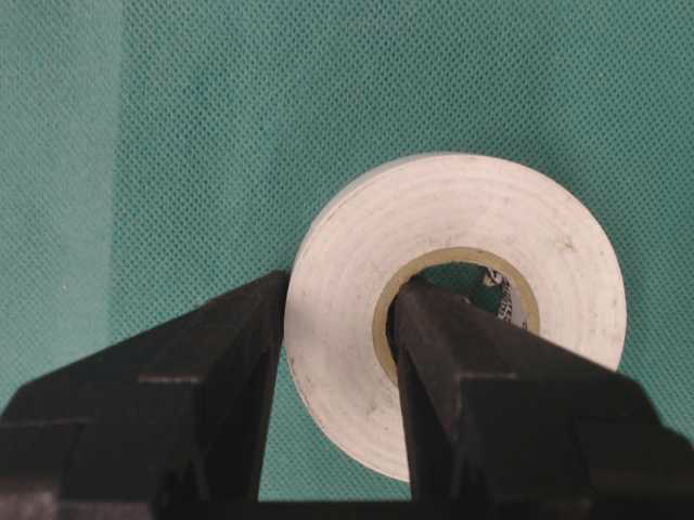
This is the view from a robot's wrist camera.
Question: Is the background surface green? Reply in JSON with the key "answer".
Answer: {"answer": "yes"}

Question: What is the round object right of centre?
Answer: It is a roll of white tape with a tan cardboard core.

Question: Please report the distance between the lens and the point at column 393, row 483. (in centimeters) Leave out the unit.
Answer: 17.2

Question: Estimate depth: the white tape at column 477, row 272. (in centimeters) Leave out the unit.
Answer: 16.0

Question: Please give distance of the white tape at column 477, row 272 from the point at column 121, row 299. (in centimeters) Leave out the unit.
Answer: 8.0

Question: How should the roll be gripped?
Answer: Put one finger inside its core and the other against its outer edge, then squeeze gently.

